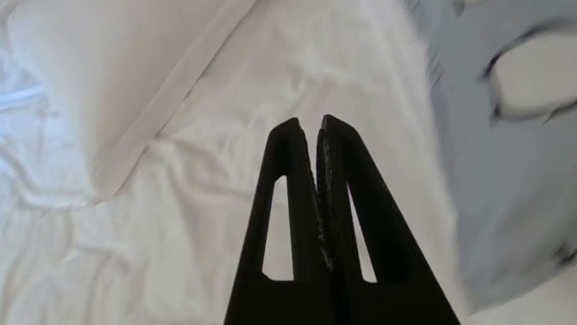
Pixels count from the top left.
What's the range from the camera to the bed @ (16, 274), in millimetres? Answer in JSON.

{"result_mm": 872}

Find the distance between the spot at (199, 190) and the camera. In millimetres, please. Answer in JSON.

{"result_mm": 761}

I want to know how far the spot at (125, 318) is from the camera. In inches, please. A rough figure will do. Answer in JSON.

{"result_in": 29}

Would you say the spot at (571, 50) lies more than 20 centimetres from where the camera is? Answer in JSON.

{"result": true}

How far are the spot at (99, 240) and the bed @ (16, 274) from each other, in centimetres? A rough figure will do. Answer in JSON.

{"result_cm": 19}

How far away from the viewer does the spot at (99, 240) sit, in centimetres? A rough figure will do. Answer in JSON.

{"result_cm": 82}

